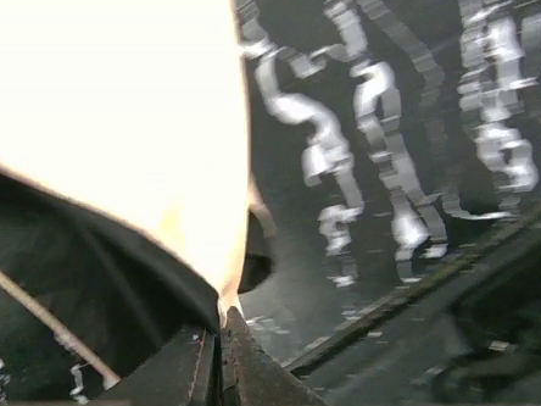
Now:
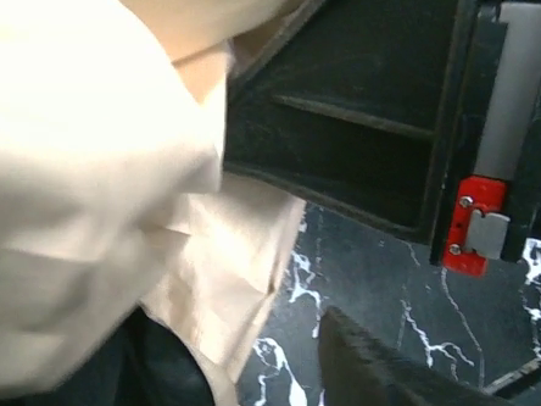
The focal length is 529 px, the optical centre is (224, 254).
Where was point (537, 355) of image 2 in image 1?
[350, 318]
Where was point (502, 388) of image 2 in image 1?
[317, 351]
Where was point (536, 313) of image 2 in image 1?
[344, 281]
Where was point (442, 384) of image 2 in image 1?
on the gripper
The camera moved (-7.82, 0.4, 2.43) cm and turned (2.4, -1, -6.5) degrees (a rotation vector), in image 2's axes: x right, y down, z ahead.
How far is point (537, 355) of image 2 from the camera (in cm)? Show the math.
Match in image 1: (350, 318)
Lens distortion: small
Without the rotation = (350, 318) rotated by (-2.4, 1, 6.5) degrees = (351, 355)
Disparity in x = 351 - 537 = -186 px
Pixels from centre = 351 - 224 = 127 px
Depth = (focal length × move right - pixels from centre × move ahead) / disparity = (529 × (-7.82) - 127 × 2.43) / (-186) = (-4136.78 - 308.61) / (-186) = -4445.39 / (-186) = 23.9 cm
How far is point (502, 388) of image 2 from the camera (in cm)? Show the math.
Match in image 1: (317, 351)
Lens distortion: small
Without the rotation = (317, 351) rotated by (-2.4, 1, 6.5) degrees = (314, 385)
Disparity in x = 314 - 502 = -188 px
Pixels from centre = 314 - 224 = 90 px
Depth = (focal length × move right - pixels from centre × move ahead) / disparity = (529 × (-7.82) - 90 × 2.43) / (-188) = (-4136.78 - 218.7) / (-188) = -4355.48 / (-188) = 23.2 cm
